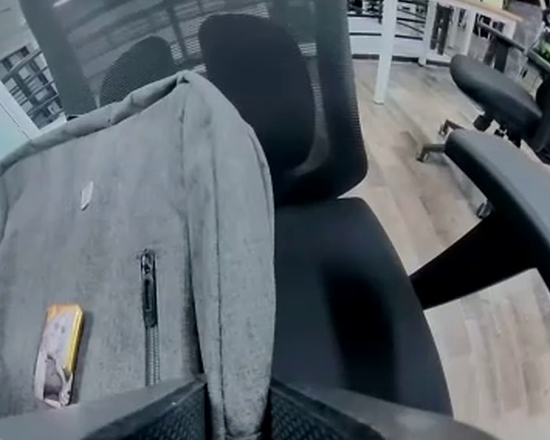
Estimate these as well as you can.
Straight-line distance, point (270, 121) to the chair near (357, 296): 0.268 meters.
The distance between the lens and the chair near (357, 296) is 0.283 meters.
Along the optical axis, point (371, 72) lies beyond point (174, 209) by 1.742 meters.
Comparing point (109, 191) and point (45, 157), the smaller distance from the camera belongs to point (109, 191).
